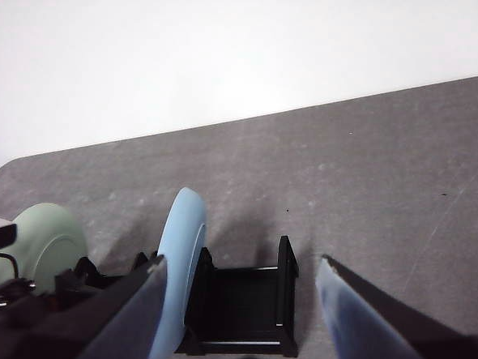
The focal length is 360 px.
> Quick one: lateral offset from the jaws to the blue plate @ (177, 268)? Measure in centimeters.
6.3 cm left.
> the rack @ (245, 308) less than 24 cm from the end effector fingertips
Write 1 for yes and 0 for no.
0
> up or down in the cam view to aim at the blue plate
Down.
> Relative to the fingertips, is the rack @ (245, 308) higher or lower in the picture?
In the picture, the rack @ (245, 308) appears lower than the fingertips.
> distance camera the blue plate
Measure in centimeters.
That's 34.9 cm.
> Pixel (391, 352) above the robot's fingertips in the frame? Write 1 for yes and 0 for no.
0.
